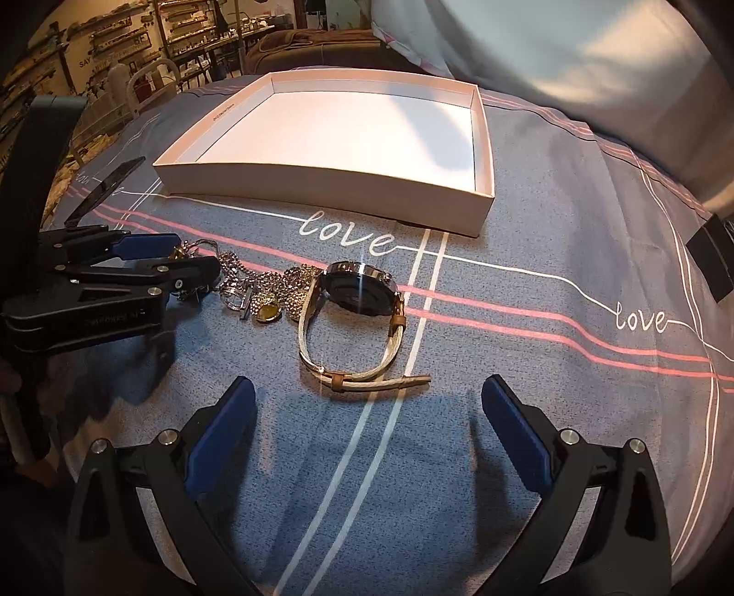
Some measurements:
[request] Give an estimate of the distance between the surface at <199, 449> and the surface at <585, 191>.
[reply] 35.1 cm.
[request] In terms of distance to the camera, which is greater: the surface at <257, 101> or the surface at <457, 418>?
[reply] The surface at <257, 101>.
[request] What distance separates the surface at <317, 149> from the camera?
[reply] 23.9 cm.
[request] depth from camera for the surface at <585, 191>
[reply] 21.3 cm.
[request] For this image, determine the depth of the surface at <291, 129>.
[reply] 26.4 cm.
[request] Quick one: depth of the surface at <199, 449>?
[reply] 6.2 cm.
